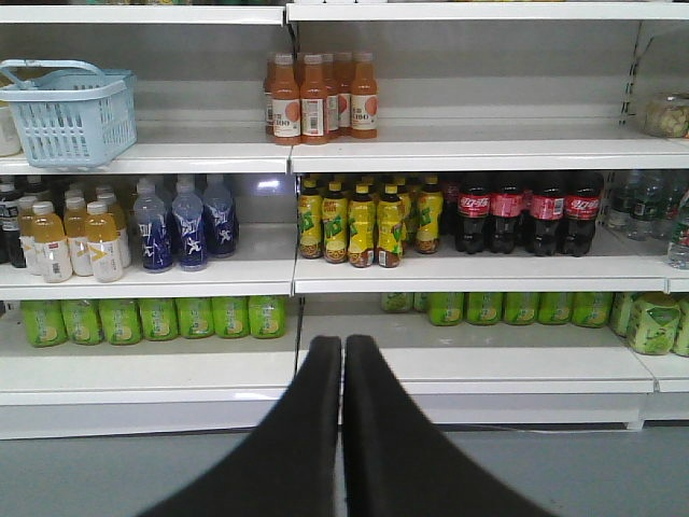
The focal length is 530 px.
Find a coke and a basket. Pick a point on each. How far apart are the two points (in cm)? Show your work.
Coke: at (475, 191), depth: about 116.2 cm
Basket: at (72, 113), depth: about 101.2 cm
Gap across the image: about 80.8 cm
Depth gap = 116.2 - 101.2 = 15.0 cm
Total distance = sqrt(gap across the image^2 + depth gap^2) = sqrt(80.8^2 + 15.0^2) = 82.2 cm
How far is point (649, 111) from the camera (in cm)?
131.1
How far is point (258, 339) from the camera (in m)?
1.306
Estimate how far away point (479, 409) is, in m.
1.217
